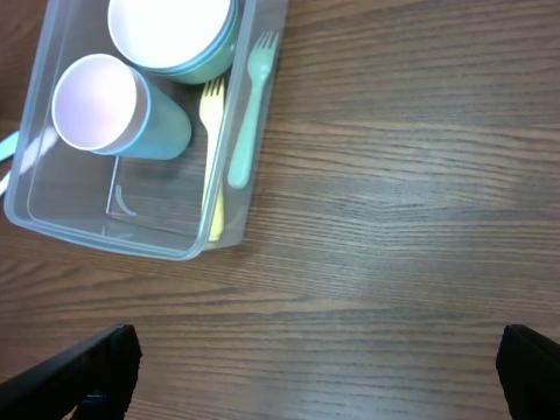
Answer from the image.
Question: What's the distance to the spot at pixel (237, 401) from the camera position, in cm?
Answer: Close to 35.6 cm.

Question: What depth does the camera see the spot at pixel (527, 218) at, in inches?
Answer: That's 11.6 in.

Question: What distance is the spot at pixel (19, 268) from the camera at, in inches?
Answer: Roughly 17.7 in.

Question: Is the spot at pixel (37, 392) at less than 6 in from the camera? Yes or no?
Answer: yes

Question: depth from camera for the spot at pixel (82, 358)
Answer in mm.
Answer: Depth: 78 mm.

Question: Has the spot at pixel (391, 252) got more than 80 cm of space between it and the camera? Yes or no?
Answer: no

